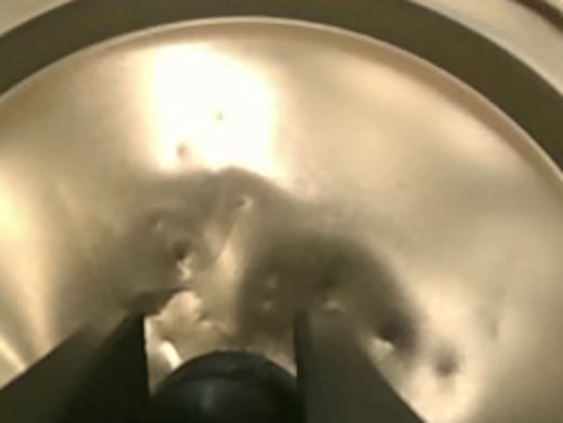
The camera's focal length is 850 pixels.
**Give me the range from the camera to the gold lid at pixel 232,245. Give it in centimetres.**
It's about 14.1 centimetres away.

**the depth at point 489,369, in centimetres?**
It's roughly 14.0 centimetres from the lens.

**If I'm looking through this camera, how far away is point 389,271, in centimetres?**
14.0 centimetres, roughly.

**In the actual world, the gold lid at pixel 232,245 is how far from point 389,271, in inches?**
Somewhere around 1.0 inches.

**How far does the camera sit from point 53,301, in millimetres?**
The camera is 143 millimetres from point 53,301.

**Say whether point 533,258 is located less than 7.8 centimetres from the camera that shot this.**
no

